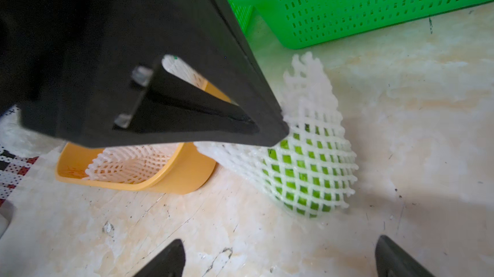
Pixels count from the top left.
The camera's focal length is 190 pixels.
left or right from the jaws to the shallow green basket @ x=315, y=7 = right
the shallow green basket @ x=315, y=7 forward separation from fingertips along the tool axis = 0.19 m
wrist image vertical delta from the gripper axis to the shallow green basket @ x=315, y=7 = up 0.12 m
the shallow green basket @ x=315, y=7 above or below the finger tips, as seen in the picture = above
